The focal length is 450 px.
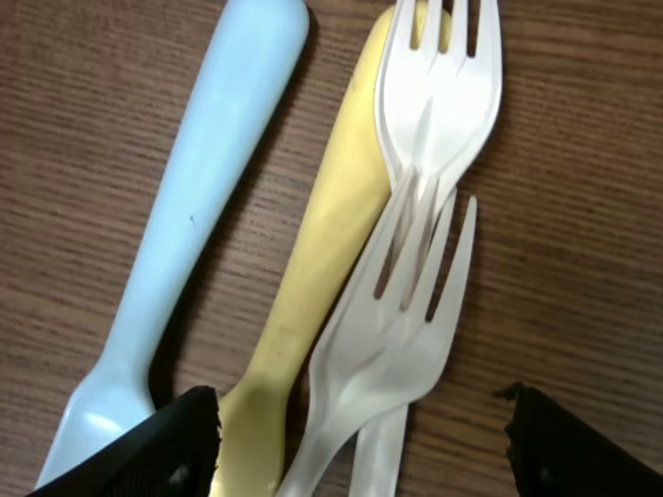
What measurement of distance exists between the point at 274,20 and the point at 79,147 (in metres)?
0.06

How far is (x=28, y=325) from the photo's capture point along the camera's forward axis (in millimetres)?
128

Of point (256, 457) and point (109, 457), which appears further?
point (256, 457)

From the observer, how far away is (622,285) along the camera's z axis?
0.11 m

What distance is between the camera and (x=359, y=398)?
109 mm

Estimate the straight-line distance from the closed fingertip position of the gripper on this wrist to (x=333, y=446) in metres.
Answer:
0.02

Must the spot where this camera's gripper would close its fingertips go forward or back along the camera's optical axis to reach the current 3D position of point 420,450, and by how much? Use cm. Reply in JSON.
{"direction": "forward", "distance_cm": 1.7}

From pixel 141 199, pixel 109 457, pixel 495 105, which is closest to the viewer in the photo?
pixel 109 457

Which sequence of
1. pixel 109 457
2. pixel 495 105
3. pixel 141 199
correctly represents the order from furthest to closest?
pixel 141 199
pixel 495 105
pixel 109 457

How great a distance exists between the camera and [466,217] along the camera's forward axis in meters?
0.11

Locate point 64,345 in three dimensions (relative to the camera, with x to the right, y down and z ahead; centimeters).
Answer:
(-7.2, 2.6, 12.6)

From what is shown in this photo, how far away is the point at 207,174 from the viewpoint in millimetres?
111

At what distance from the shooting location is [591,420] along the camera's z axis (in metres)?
0.11

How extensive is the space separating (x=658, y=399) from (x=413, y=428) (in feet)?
0.20

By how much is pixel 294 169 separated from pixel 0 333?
0.303 ft

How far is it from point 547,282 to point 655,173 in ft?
0.12

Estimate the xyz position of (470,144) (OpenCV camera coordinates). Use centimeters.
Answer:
(3.2, -2.4, 10.1)

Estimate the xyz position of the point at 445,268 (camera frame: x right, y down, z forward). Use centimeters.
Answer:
(2.9, 0.5, 11.1)

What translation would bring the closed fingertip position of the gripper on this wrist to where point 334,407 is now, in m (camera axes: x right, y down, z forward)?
(-0.006, 0.005, 0.016)

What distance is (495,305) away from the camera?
0.361 ft

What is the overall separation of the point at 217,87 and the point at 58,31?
0.176 ft

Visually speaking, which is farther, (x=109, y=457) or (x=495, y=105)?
(x=495, y=105)

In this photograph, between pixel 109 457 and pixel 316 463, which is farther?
pixel 316 463

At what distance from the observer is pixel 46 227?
127mm

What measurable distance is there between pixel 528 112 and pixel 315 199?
0.06 m

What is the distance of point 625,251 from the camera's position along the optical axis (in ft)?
0.35

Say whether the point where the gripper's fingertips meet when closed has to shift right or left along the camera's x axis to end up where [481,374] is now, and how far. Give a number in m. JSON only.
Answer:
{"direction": "right", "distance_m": 0.031}
